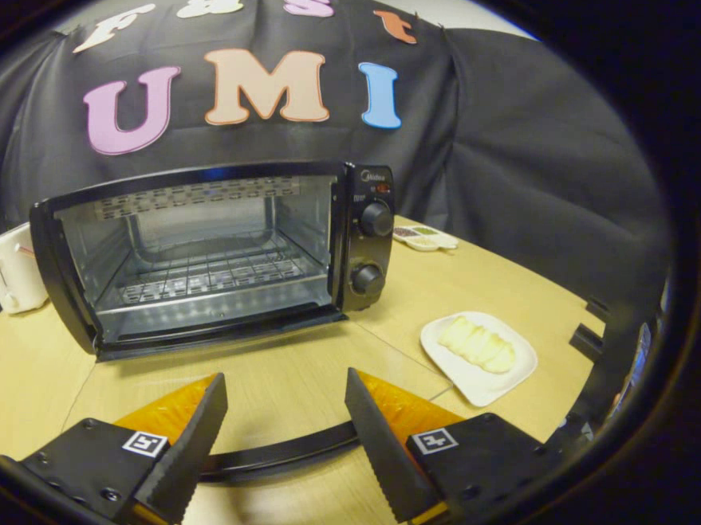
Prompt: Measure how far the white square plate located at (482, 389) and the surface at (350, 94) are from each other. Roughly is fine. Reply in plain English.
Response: Straight-line distance, the white square plate located at (482, 389) to the surface at (350, 94): 0.87m.

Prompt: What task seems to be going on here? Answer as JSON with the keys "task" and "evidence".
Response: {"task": "Probably using a gripper to put food into a toaster oven", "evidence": "The oven is open with an empty rack, a plate of food sits next to it, and the gripper is open and holding nothing"}

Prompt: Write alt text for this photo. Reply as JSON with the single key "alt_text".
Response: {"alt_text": "Wide-angle view past two gripper fingers of a black countertop appliance with its front open on a light wooden table, beside a white plate of pale yellow food, with colourful letters on a black cloth behind."}

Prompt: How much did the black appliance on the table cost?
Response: Can't tell from the photo.

